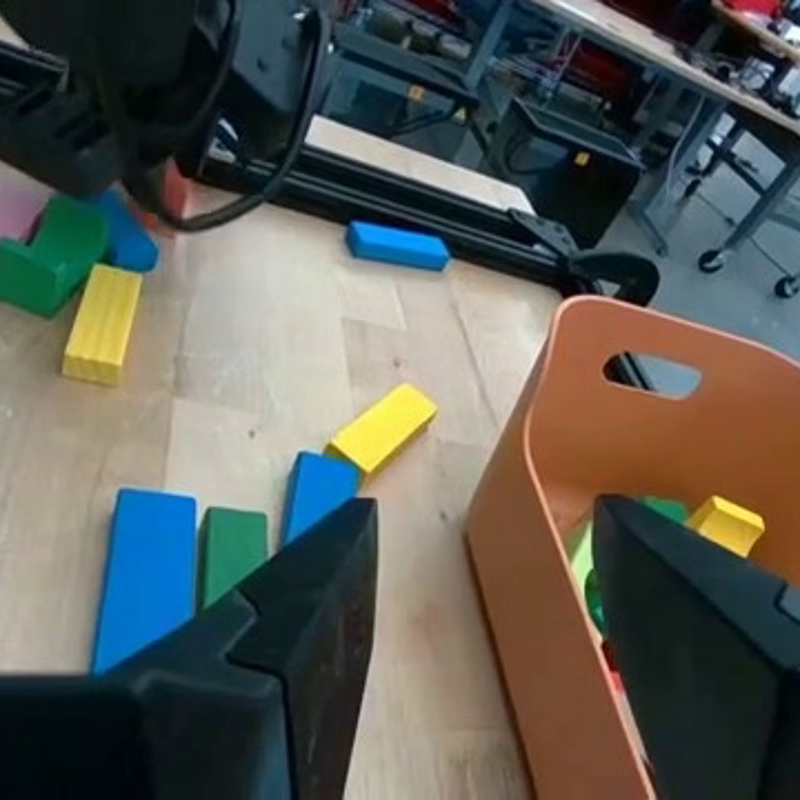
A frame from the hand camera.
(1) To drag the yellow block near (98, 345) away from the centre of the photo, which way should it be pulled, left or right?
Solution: left
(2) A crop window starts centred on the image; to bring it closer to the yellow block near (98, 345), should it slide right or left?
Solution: left
